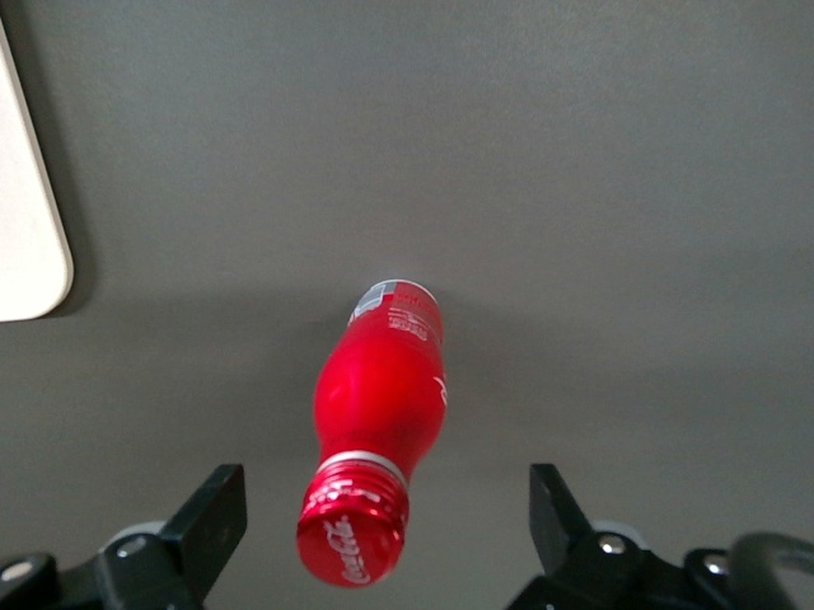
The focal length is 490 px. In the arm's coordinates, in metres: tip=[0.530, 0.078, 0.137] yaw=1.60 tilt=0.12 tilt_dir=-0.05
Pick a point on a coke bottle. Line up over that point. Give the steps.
Coke bottle: at (379, 407)
Going straight down, the gripper lands at: (381, 473)
Offset right in the picture ~ 0.001 m
Offset up in the picture ~ 0.025 m
Picture right, in the arm's axes = (cos(yaw), sin(yaw)) = (cos(1.60), sin(1.60)) = (-0.029, 1.000)
Picture up, in the arm's axes = (-sin(yaw), cos(yaw)) = (-1.000, -0.029)
Move = offset right * picture right + offset up * picture up = 0.001 * (-0.029, 1.000) + 0.025 * (-1.000, -0.029) = (-0.025, 0.000) m
New position = tip + move = (0.530, 0.078) + (-0.025, 0.000) = (0.505, 0.078) m
Length of the move = sqrt((-0.025)**2 + 0.000**2) = 0.025 m
Lined up already (within 0.02 m)? 0.025 >= 0.02, so no
